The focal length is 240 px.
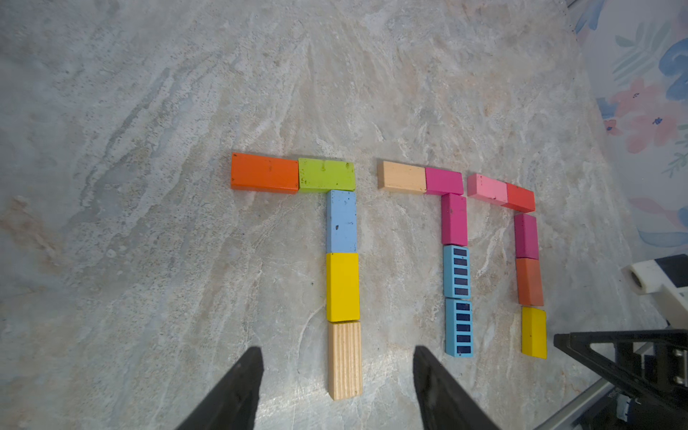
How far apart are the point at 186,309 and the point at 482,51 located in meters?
0.545

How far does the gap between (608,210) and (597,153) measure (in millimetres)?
113

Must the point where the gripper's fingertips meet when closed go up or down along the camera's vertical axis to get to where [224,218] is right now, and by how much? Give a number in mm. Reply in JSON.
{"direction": "up", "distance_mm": 51}

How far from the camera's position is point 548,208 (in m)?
0.400

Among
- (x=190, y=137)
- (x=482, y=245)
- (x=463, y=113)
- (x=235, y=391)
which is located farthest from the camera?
(x=463, y=113)

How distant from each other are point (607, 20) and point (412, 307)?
2.574 feet

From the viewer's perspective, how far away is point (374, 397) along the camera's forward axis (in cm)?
24.1

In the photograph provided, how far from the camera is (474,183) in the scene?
331 mm

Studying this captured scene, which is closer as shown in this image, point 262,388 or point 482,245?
point 262,388

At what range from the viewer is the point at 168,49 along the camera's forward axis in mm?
229

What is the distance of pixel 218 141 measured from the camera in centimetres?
23.1

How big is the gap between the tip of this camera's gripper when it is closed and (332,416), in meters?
0.178

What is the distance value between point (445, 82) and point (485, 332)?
333mm

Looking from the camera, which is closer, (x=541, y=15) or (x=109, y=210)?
(x=109, y=210)

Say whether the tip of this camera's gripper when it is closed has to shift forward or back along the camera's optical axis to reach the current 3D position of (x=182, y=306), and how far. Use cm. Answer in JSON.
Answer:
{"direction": "forward", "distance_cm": 10.4}

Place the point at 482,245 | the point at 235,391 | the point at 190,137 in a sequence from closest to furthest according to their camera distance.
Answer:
1. the point at 235,391
2. the point at 190,137
3. the point at 482,245

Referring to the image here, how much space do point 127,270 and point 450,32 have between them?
20.16 inches

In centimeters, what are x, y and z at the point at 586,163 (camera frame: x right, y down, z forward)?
(48.2, -10.2, 46.9)

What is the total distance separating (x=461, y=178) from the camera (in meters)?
0.316

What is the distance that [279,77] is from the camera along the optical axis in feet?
0.868

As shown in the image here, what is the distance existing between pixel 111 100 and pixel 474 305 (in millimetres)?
431

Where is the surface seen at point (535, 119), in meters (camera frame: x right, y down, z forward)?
(0.351, -0.166, 0.430)

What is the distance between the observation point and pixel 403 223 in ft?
0.950

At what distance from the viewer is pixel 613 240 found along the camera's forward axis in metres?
0.455

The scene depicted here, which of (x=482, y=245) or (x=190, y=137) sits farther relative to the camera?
(x=482, y=245)

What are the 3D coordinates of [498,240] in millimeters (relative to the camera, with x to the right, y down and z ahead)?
(229, 28, 344)

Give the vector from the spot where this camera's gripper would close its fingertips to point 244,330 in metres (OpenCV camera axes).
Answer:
(-0.083, 0.041, 0.116)
